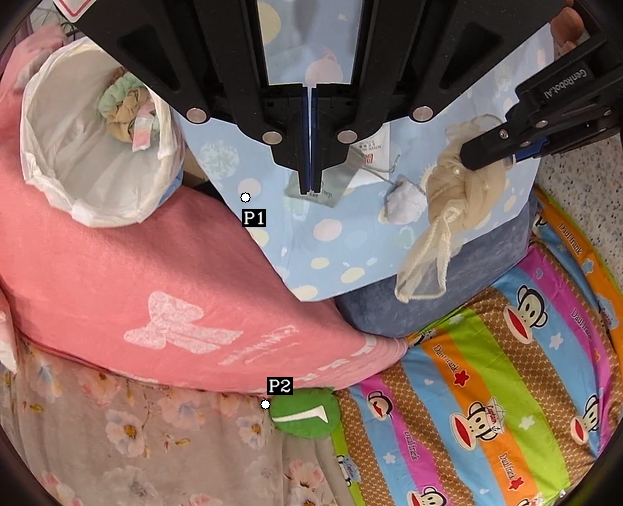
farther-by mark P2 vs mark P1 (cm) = 71
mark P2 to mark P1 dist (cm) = 114
